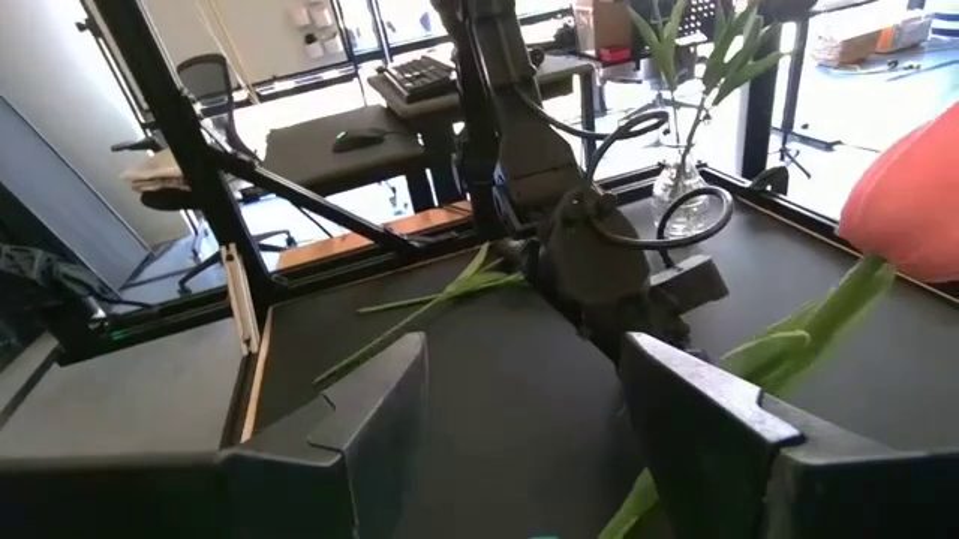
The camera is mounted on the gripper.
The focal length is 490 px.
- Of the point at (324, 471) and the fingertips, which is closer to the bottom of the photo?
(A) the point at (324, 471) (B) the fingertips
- A
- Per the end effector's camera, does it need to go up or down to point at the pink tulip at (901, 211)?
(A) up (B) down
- A
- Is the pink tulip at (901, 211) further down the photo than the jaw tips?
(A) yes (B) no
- B
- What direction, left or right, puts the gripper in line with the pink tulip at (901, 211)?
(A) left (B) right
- B
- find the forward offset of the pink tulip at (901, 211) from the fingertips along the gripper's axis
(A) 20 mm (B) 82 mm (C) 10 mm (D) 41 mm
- A
